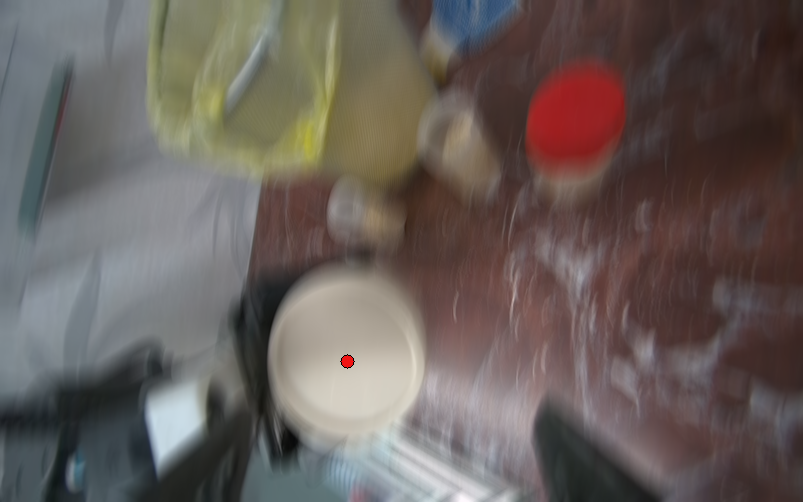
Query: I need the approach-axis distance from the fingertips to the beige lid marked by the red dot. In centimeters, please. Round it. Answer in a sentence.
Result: To be level with the beige lid marked by the red dot, the gripper must still advance 4 cm.
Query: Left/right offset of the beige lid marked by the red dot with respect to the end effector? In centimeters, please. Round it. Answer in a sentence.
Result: The off-center distance of the beige lid marked by the red dot from the gripper centerline is 2 cm to the left.
